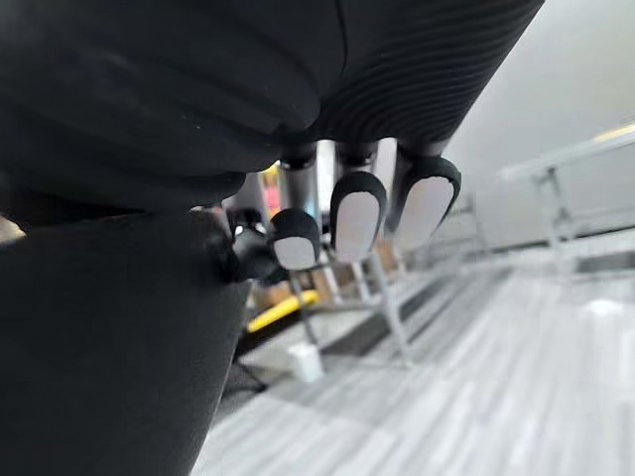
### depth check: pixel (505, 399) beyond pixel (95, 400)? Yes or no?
yes

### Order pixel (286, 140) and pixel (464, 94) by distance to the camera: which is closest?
pixel (464, 94)

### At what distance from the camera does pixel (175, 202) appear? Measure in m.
0.078 meters

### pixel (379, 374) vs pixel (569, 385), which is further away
pixel (379, 374)

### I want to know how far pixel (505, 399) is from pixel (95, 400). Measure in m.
1.133 meters

